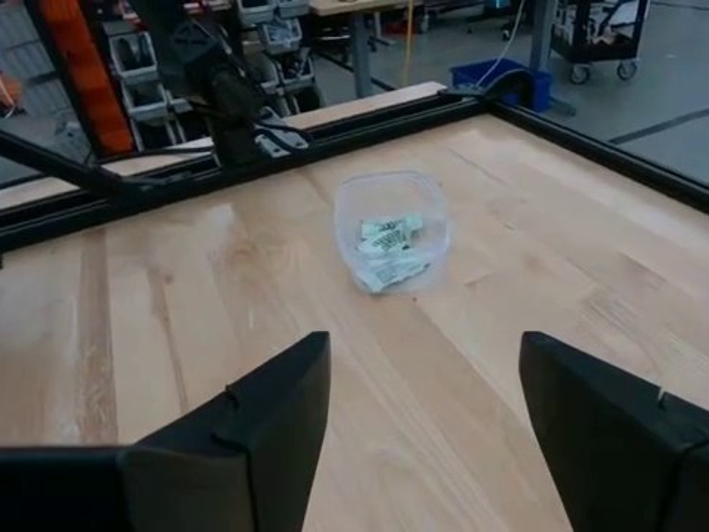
Estimate the real-world distance between pixel <105, 349> and pixel <124, 355>.
2.2 centimetres
What's the 3D distance pixel <708, 34> to pixel <403, 444>?
471.1 centimetres
Tell me the distance from the camera to pixel <105, 349>.
39.1 centimetres
nearer the camera? pixel <386, 105> or pixel <21, 30>
pixel <386, 105>
Depth difference? pixel <124, 355> vs. pixel <244, 432>.
32.0 centimetres
